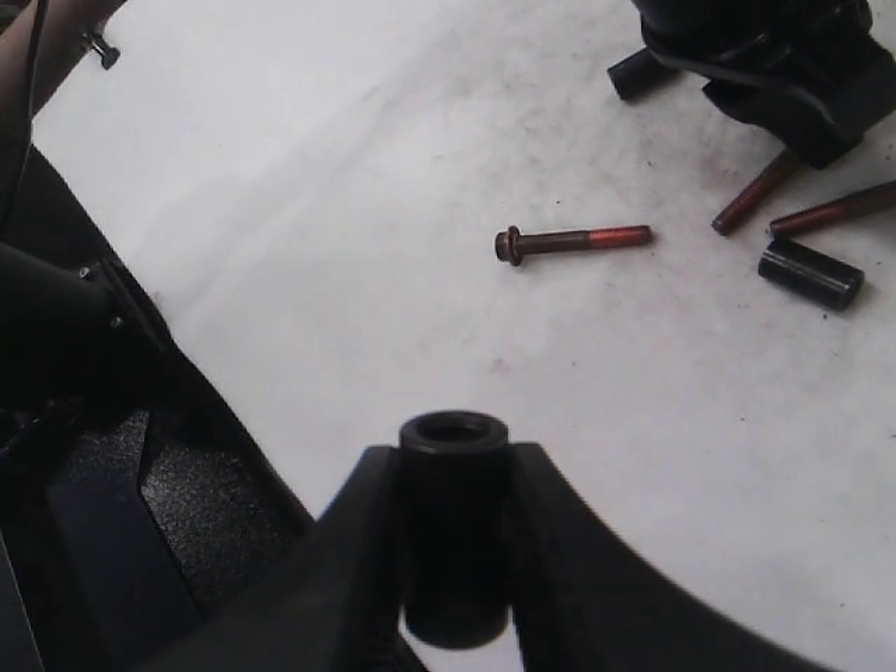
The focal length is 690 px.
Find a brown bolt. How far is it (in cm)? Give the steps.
Pixel: (514, 245)
Opposite edges: (494, 245), (637, 245)
Size in pixels = 637 - 494 = 143 px
Physical size ≈ 6.9 cm
Distance from the camera = focal length × physical size / size in pixels = 690 × 6.9 / 143 = 33.3 cm
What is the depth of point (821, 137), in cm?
28.1
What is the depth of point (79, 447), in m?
0.448
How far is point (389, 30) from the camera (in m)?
0.471
